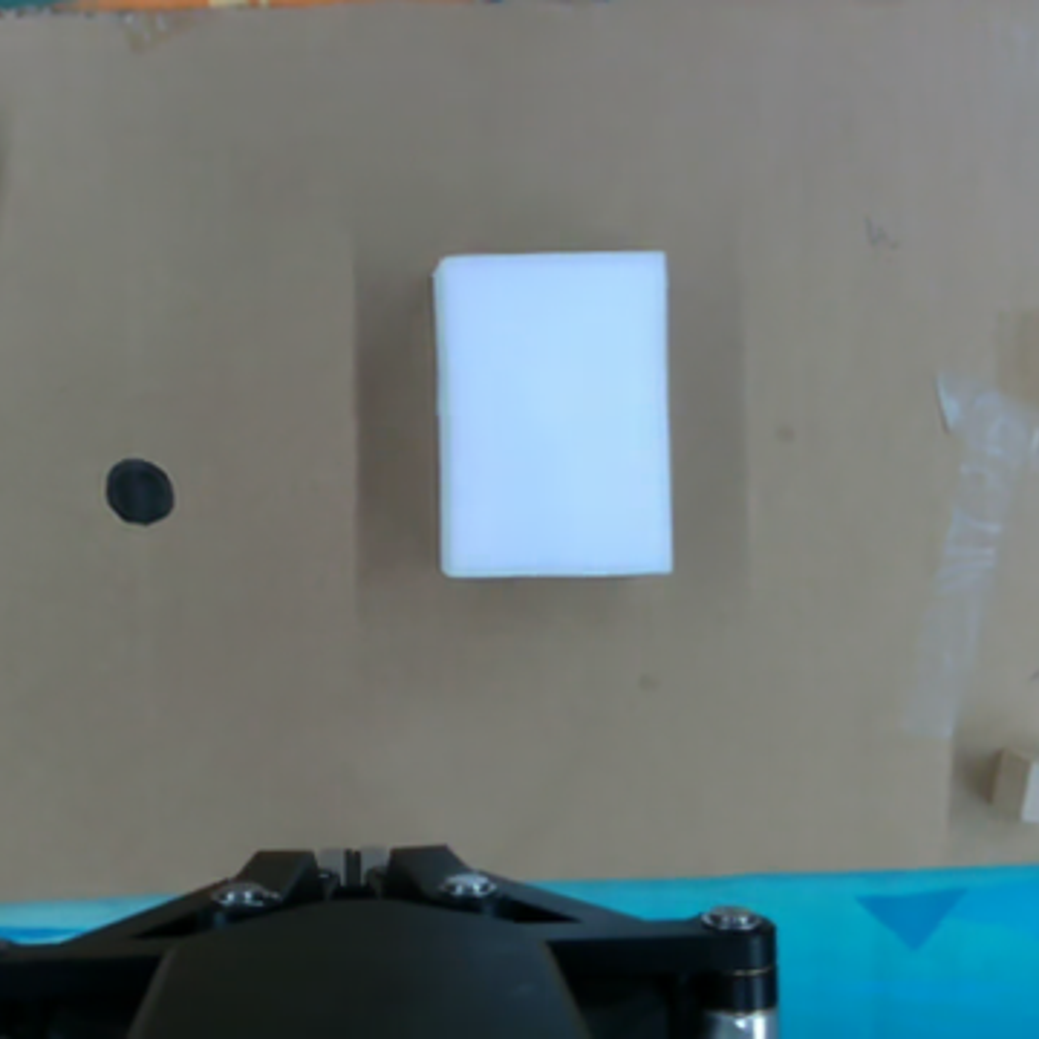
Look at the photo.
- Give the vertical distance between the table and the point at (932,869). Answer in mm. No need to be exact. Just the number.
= 0
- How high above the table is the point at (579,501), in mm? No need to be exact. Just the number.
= 33
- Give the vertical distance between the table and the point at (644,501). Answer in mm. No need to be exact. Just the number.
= 33
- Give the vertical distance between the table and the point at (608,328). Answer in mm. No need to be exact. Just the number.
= 32
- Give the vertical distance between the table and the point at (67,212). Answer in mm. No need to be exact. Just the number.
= 0
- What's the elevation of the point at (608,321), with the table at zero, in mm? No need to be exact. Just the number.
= 32
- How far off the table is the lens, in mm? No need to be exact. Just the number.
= 436
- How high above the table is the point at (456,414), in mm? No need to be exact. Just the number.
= 31
